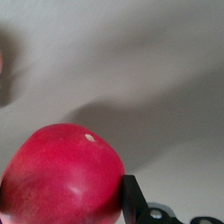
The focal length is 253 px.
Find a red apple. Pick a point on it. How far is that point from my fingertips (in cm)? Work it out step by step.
Where the fingertips would meet: at (62, 184), depth ≈ 16.4 cm
Red apple: at (62, 187), depth ≈ 13.0 cm
Ahead = object depth - fingertip depth = 13.0 - 16.4 = -3.4 cm
Right of the fingertips ≈ 0.2 cm
Down from the fingertips ≈ -1.1 cm
Total distance = sqrt(ahead^2 + right^2 + down^2) = sqrt((-3.4)^2 + 0.2^2 + (-1.1)^2) = 3.6 cm
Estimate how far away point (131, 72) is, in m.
0.21
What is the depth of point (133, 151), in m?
0.23
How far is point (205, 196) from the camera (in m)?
0.23
